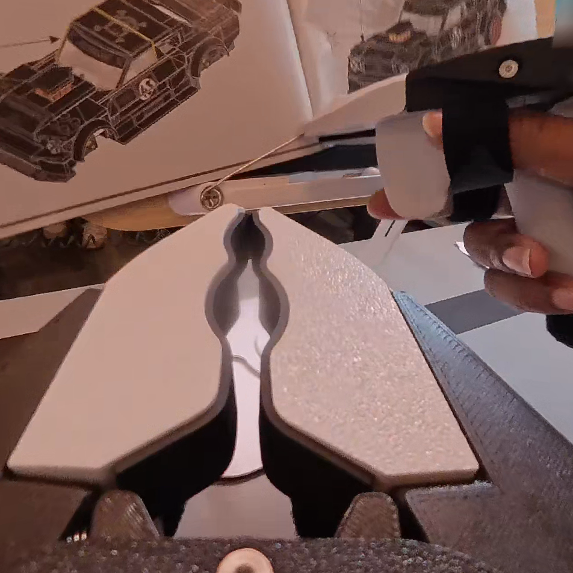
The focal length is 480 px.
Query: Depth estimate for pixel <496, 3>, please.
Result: The depth is 0.281 meters.
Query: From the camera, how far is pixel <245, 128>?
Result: Pixel <245, 128> sits about 0.222 meters away.
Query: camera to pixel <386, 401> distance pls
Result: I'd say 0.076 meters.
